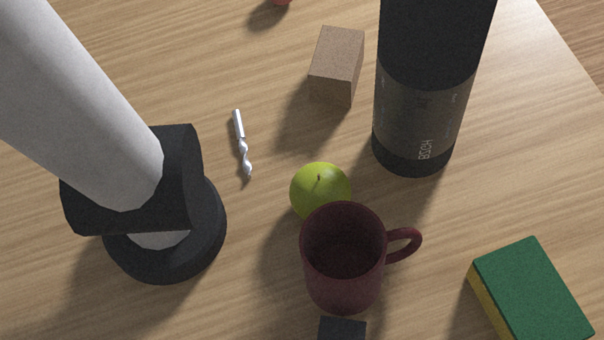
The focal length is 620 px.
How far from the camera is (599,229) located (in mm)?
610

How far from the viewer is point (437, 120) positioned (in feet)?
1.813

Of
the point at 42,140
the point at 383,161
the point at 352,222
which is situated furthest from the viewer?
the point at 383,161

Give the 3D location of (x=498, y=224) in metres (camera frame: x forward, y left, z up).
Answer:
(0.618, -0.196, -0.055)

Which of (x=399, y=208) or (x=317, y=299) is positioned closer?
(x=317, y=299)

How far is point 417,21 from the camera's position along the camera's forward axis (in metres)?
0.448

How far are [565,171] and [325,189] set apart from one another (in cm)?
25.6

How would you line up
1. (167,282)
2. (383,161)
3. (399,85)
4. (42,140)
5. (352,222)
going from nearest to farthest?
(42,140), (399,85), (352,222), (167,282), (383,161)

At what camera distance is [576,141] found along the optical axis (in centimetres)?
65.7

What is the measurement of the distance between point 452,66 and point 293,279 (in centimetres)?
25.5

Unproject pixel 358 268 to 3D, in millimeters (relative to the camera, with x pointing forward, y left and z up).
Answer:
(602, -55, -95)

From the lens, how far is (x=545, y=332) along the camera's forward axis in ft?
1.728

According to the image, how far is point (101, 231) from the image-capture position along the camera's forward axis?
520mm

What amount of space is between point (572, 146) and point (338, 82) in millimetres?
256

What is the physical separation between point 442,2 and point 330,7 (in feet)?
1.145

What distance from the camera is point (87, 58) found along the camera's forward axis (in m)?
0.354

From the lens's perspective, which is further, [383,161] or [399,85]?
[383,161]

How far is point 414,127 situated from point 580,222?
202 mm

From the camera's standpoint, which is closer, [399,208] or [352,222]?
[352,222]

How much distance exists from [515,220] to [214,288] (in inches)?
12.02

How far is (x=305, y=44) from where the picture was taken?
743 mm

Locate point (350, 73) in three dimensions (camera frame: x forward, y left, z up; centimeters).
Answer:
(65.7, -5.1, 10.2)

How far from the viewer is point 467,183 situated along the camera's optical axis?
2.106 feet
